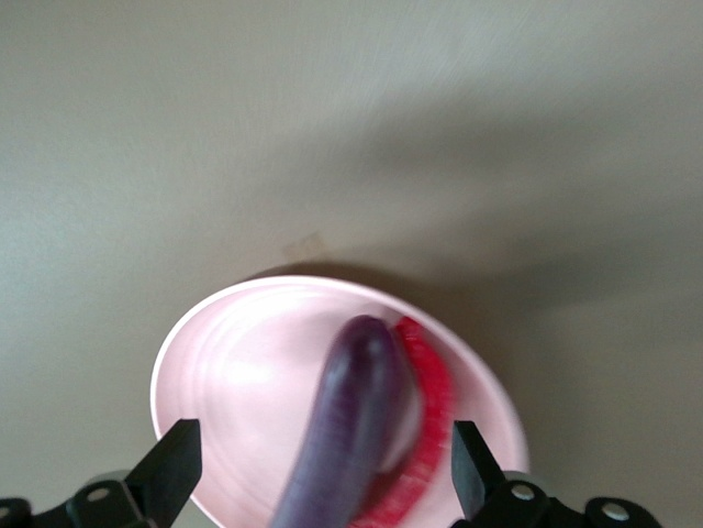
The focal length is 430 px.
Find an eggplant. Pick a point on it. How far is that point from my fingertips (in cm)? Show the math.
Where the fingertips would meet: pixel (328, 429), depth ≈ 16.4 cm
Eggplant: pixel (367, 378), depth ≈ 18.1 cm
Ahead = object depth − fingertip depth = 18.1 − 16.4 = 1.7 cm
Right of the fingertips ≈ 1.6 cm
Down from the fingertips ≈ -1.6 cm
Distance = √(ahead² + right² + down²) = √(1.7² + 1.6² + (-1.6)²) = 2.8 cm
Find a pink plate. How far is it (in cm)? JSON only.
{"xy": [237, 367], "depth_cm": 23.7}
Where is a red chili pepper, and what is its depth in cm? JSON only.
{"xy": [401, 488], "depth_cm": 21.5}
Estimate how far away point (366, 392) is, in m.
0.18
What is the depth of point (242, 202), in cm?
21.0
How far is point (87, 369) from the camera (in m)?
0.28
